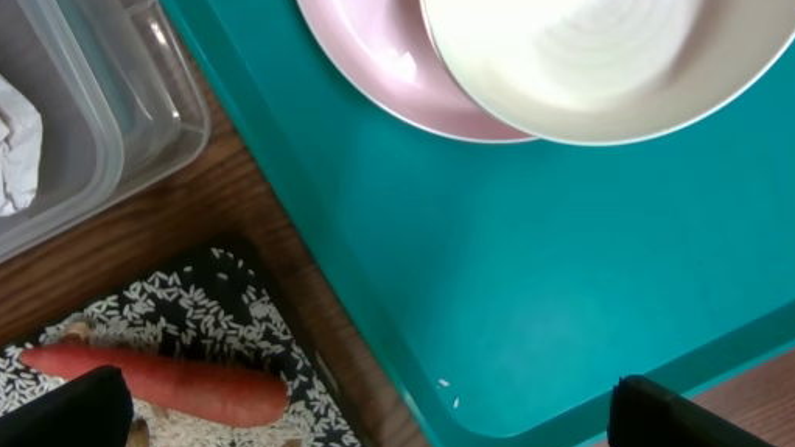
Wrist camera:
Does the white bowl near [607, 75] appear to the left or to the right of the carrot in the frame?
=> right
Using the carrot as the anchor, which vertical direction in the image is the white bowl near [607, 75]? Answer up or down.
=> up
